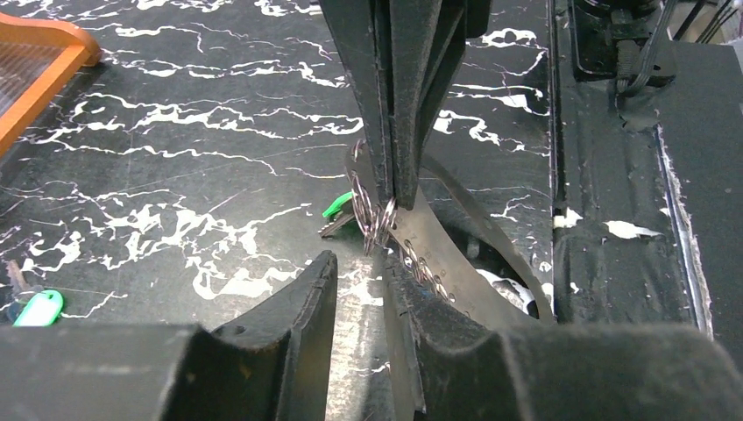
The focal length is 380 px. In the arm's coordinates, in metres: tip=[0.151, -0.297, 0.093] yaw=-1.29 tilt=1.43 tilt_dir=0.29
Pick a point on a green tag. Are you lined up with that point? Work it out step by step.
Green tag: at (42, 310)
Spot straight below the gripper: (373, 317)
Error right in the picture ≈ -0.208 m
Error up in the picture ≈ 0.009 m
Picture right, in the arm's axes = (cos(yaw), sin(yaw)) = (cos(-1.29), sin(-1.29)) = (0.277, -0.961)
Picture up, in the arm's axes = (-sin(yaw), cos(yaw)) = (0.961, 0.277)
Move = error right × picture right + error up × picture up = -0.208 × (0.277, -0.961) + 0.009 × (0.961, 0.277) = (-0.049, 0.202) m
New position = tip + move = (0.151, -0.297) + (-0.049, 0.202) = (0.102, -0.095) m
Distance to move = √((-0.049)² + 0.202²) = 0.208 m
Lined up (within 0.02 m)? 0.208 ≥ 0.02, so no
